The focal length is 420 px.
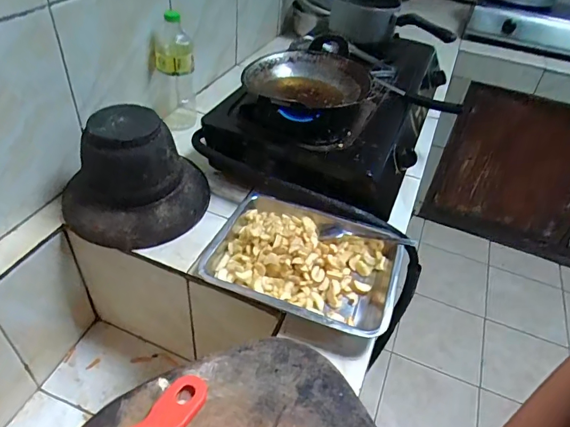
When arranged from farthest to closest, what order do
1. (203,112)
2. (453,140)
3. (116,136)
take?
(453,140) > (203,112) > (116,136)

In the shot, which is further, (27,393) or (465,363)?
(465,363)

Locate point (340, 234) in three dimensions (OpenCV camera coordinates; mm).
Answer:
(91, 35, 697)

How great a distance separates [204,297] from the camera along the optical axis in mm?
655

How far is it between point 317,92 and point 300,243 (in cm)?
34.4

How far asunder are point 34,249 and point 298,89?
53.9 centimetres

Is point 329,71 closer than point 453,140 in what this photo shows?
Yes

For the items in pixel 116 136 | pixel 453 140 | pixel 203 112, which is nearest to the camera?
pixel 116 136

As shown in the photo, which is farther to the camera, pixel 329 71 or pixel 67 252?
pixel 329 71

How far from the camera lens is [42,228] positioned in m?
0.697

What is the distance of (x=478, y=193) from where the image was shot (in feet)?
5.999

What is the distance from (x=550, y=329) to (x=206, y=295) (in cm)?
145.1

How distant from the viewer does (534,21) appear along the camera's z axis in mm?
1461

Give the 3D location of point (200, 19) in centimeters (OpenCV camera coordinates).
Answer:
(-20.2, -46.1, 100.8)

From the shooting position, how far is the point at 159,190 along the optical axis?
2.213 feet

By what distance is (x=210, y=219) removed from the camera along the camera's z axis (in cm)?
75.7

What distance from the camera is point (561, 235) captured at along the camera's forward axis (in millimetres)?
1772

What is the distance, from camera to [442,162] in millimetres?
1770

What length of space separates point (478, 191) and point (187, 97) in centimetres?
137.5

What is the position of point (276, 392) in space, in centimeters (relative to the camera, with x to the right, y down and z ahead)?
(-0.9, 20.1, 47.6)

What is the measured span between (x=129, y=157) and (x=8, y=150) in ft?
0.618

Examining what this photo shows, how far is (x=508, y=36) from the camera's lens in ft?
4.923

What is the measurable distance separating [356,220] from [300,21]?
0.906 m
